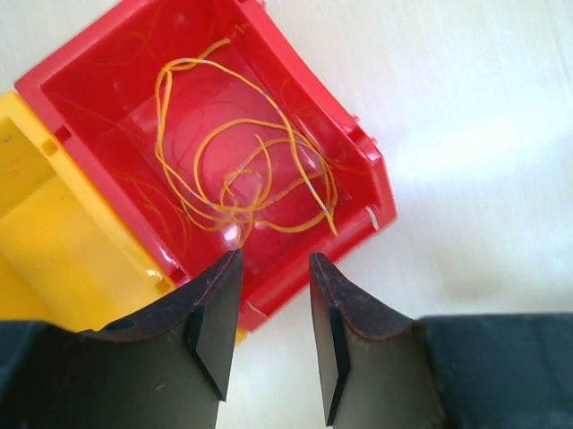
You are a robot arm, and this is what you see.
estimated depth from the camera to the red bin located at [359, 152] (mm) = 180
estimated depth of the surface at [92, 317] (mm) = 248
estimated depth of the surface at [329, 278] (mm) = 108
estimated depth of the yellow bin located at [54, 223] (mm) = 245
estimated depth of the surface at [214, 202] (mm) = 246
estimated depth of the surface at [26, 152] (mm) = 194
